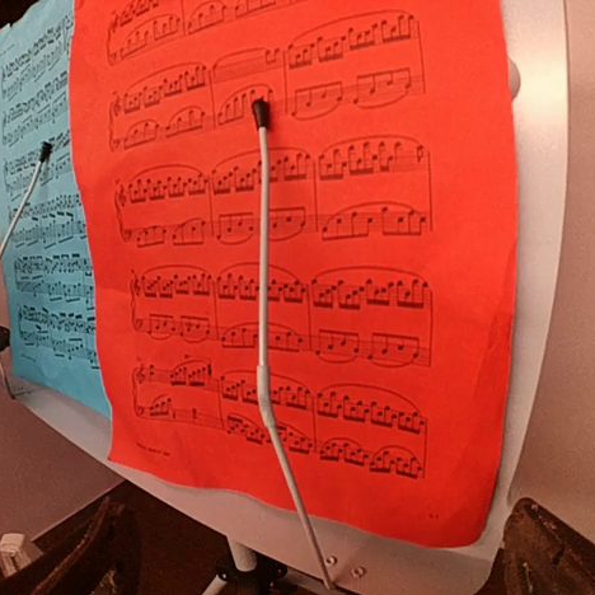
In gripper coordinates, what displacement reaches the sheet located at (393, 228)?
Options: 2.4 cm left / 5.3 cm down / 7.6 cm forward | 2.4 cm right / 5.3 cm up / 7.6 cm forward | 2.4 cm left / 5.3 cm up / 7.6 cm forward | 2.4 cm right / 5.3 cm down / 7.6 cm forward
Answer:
2.4 cm right / 5.3 cm up / 7.6 cm forward
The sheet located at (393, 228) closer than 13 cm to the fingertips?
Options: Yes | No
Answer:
Yes
